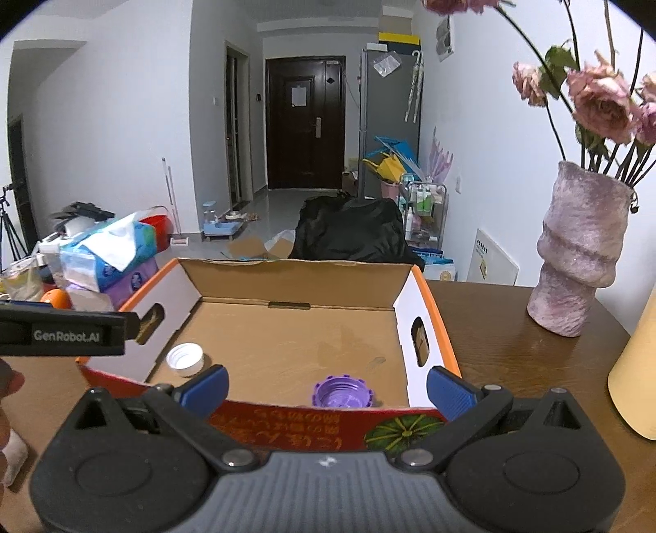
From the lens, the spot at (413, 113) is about 2.34 m away.
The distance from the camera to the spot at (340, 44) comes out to 3.23 m.
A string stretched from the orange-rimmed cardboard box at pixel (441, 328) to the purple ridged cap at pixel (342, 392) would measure 0.11 m.
